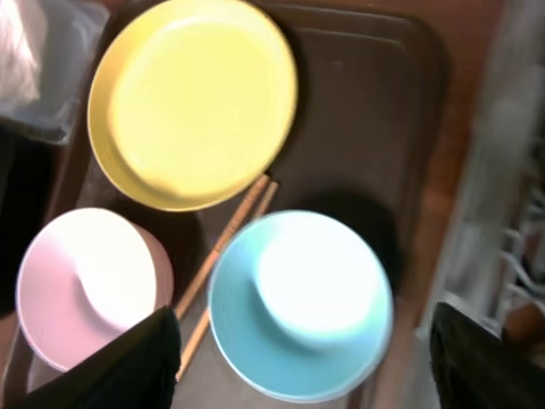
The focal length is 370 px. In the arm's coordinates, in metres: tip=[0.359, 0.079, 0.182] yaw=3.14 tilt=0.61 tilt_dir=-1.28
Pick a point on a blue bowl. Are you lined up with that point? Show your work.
Blue bowl: at (301, 301)
Where the gripper would land if lowered straight down: (346, 289)
Error right in the image: about -0.034 m
Error up in the image: about -0.010 m
Image right, in the arm's axes = (cos(yaw), sin(yaw)) = (cos(3.14), sin(3.14)) = (-1.000, 0.002)
Image up, in the arm's axes = (-sin(yaw), cos(yaw)) = (-0.002, -1.000)
Move = error right * image right + error up * image up = -0.034 * (-1.000, 0.002) + (-0.010) * (-0.002, -1.000) = (0.034, 0.010) m
New position = tip + move = (0.359, 0.079) + (0.034, 0.010) = (0.393, 0.089) m
Length of the move = sqrt(0.034^2 + 0.010^2) = 0.035 m
Lined up (within 0.02 m)? 0.035 >= 0.02, so no
